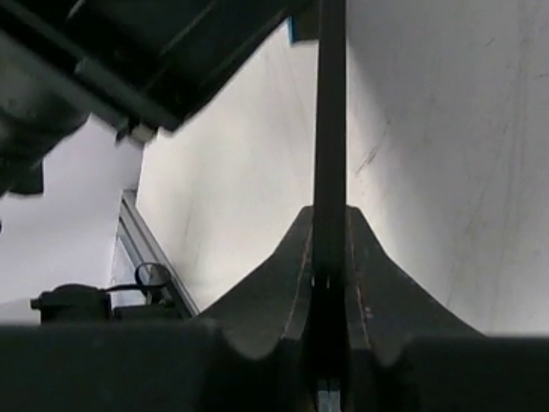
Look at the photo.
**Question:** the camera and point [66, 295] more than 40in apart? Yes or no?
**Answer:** No.

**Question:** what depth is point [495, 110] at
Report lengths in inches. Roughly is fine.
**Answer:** Depth: 11in.

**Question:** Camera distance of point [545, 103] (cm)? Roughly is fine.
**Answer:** Approximately 25cm.

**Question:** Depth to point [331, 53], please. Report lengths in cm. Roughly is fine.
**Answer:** Close to 12cm.

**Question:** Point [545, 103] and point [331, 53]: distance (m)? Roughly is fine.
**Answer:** Looks like 0.17m.

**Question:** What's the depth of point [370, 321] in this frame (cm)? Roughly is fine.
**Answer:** It's 8cm away.

